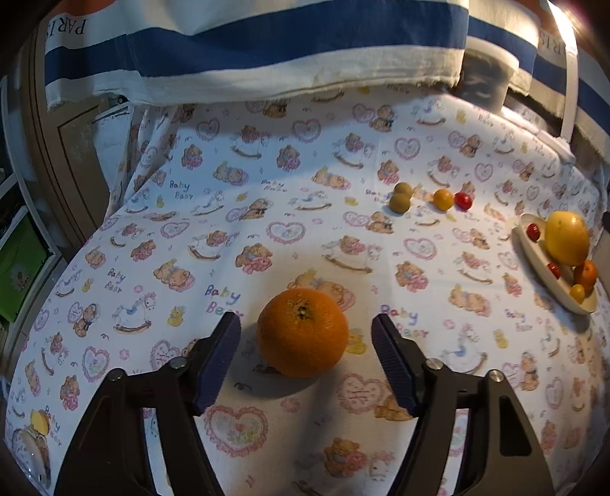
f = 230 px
1. between the orange at column 302, row 331 and the baby-bear tablecloth at column 266, row 198 which is further from camera
Use a full sentence.
Between the orange at column 302, row 331 and the baby-bear tablecloth at column 266, row 198, the more distant from the lens is the baby-bear tablecloth.
2. the orange at column 302, row 331, width
I need it in metres. Use a full sentence.
The estimated width of the orange at column 302, row 331 is 0.048 m.
